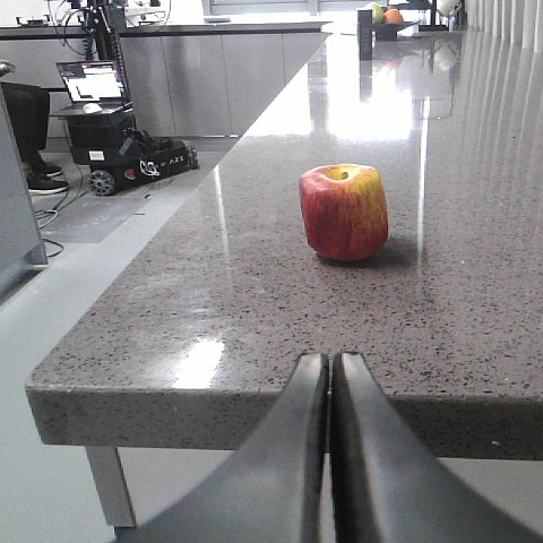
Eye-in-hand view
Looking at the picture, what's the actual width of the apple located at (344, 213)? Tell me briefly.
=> Close to 0.06 m.
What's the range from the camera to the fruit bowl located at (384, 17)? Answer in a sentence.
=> It's roughly 2.24 m from the lens.
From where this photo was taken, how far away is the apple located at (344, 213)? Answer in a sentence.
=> It's roughly 0.39 m from the lens.
